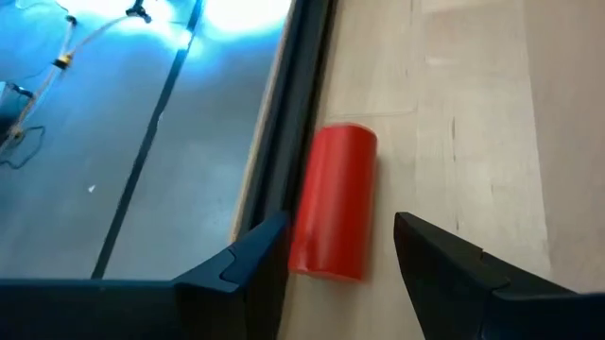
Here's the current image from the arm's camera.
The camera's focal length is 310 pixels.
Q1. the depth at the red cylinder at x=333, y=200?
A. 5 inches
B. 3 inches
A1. A

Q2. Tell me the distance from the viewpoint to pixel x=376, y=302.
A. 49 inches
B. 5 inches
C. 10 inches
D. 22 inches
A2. B

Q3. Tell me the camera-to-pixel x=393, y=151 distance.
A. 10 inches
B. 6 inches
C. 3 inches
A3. B

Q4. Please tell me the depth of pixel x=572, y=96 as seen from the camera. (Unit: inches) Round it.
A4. 5 inches.

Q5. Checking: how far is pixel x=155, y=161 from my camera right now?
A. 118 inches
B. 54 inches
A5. B

